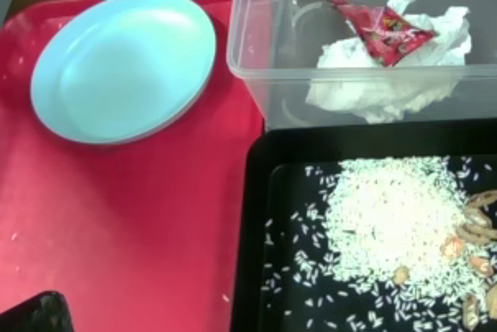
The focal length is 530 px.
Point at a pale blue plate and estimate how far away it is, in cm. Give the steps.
Position in the image: (125, 64)
Edges: (36, 113), (212, 25)
Span in pixels = √((212 − 36)² + (113 − 25)²) = 197 px
Actual span ≈ 18.3 cm
Depth = focal length × actual span ÷ span in pixels = 530 × 18.3 ÷ 197 = 49.2 cm
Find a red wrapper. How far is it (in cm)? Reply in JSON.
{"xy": [391, 36], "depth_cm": 44.8}
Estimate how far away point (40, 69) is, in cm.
52.0
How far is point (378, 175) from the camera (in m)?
0.43
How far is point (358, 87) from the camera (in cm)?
39.7
